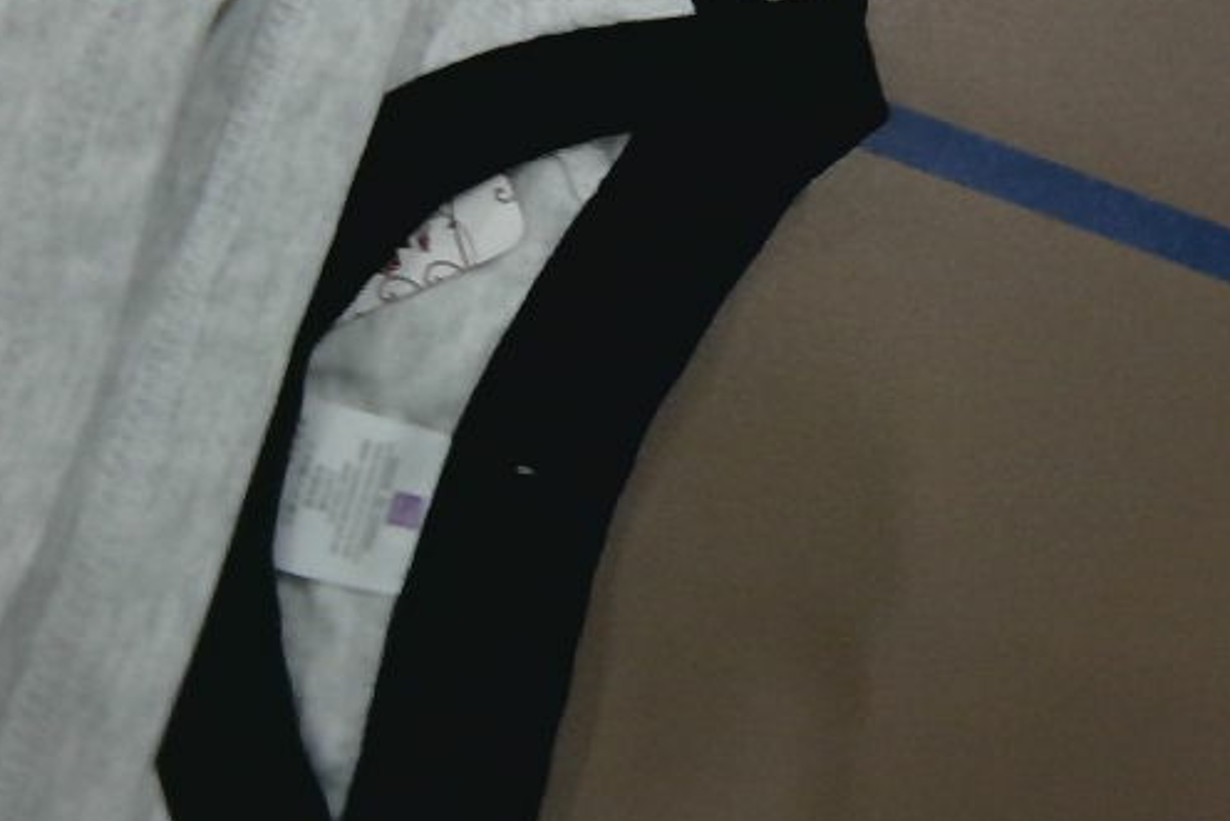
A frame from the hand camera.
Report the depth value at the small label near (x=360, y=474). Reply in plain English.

17.4 centimeters.

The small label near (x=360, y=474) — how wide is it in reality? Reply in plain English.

Around 2.1 centimeters across.

